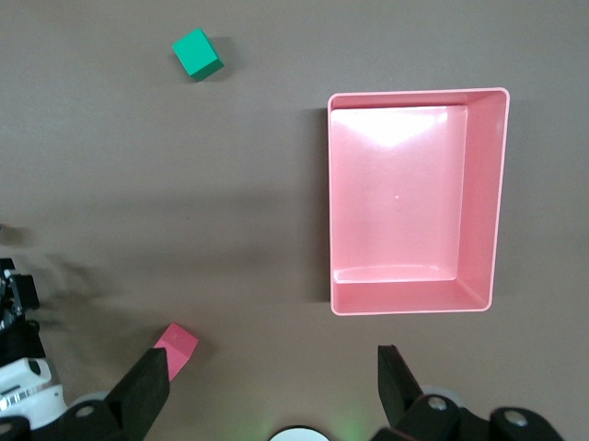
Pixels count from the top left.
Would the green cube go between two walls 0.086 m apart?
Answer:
Yes
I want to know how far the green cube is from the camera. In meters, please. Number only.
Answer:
0.504
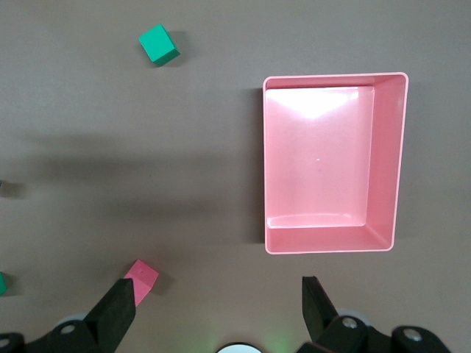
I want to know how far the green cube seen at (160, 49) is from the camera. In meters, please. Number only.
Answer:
0.506
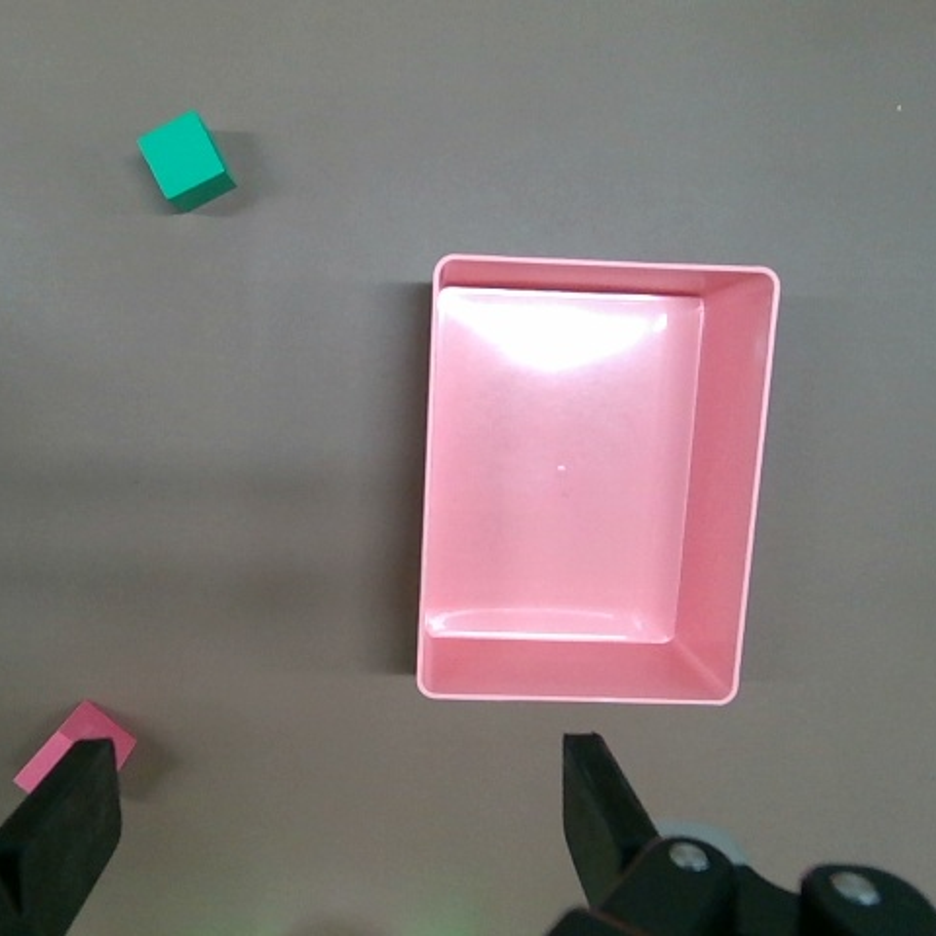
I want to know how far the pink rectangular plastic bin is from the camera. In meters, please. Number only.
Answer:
0.624
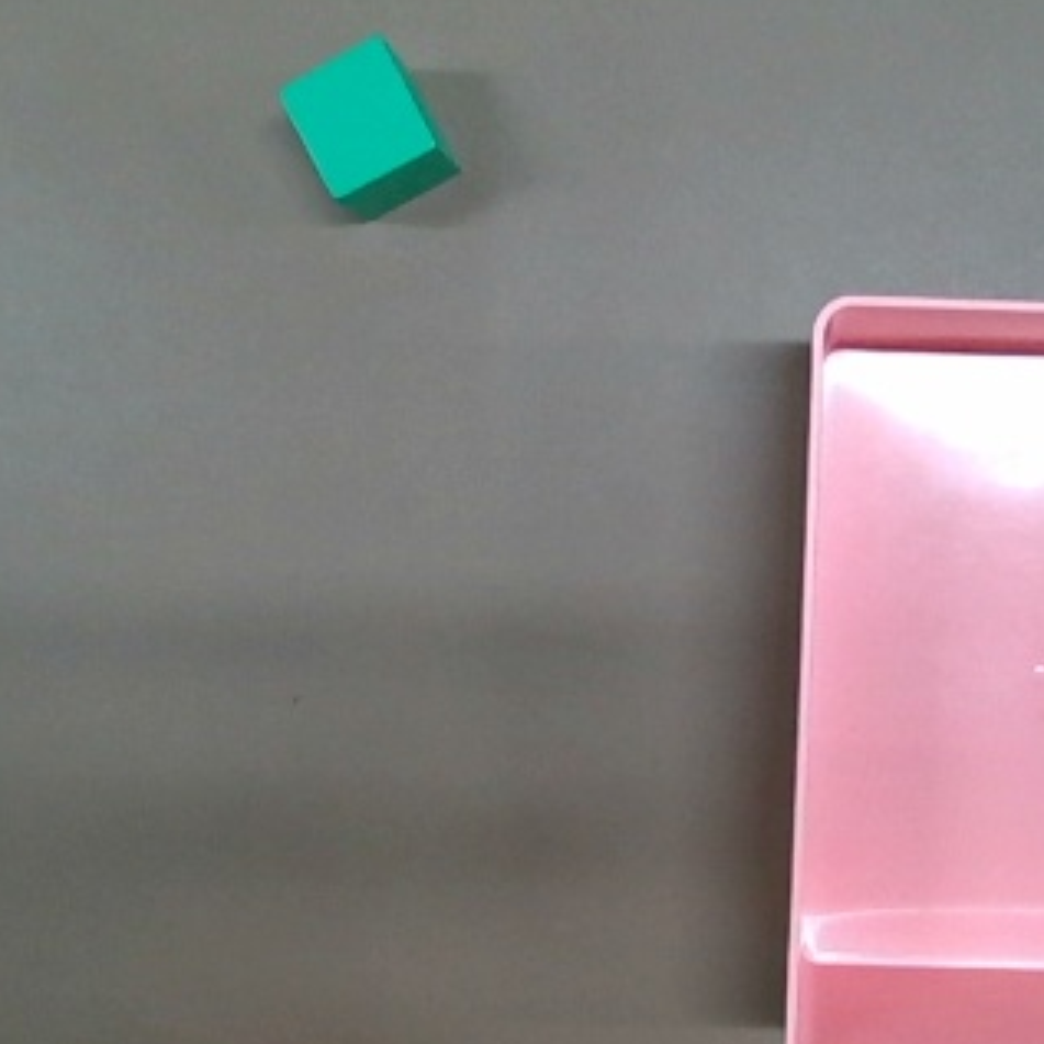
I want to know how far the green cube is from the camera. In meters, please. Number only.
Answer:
0.512
